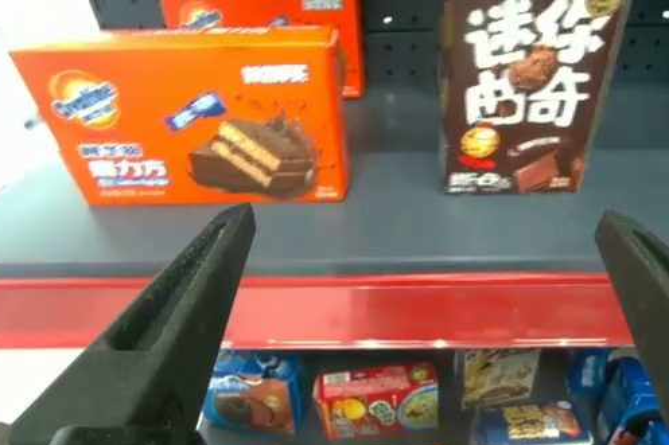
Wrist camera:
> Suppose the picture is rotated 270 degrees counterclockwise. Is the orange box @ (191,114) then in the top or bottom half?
top
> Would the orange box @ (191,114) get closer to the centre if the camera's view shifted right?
no
